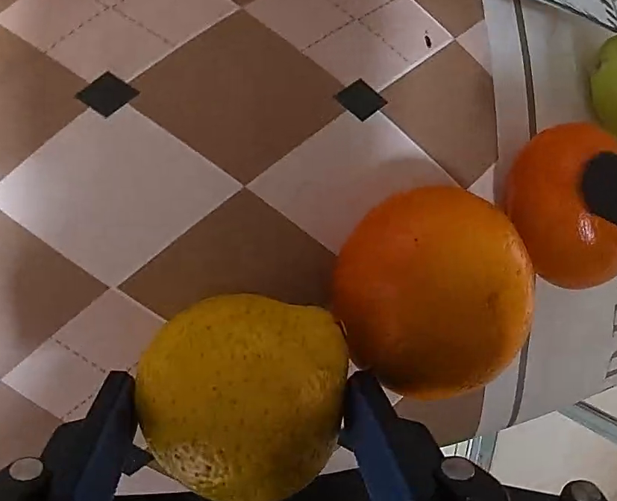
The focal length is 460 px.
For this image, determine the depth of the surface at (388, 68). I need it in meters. 0.151m
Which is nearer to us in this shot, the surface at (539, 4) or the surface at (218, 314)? the surface at (218, 314)
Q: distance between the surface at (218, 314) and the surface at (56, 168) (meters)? 0.069m
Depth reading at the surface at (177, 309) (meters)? 0.136m
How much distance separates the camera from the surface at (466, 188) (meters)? 0.166m
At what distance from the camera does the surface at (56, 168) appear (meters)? 0.120m
